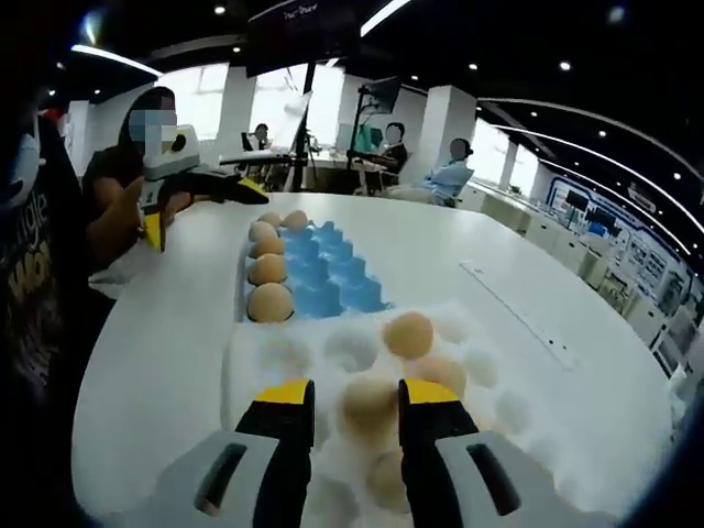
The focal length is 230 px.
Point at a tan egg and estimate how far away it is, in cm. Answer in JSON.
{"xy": [409, 332], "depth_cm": 17.5}
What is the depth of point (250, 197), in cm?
24.5
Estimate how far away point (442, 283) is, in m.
0.348
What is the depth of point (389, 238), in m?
0.472
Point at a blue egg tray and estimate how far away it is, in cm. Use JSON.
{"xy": [328, 281], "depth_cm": 24.1}
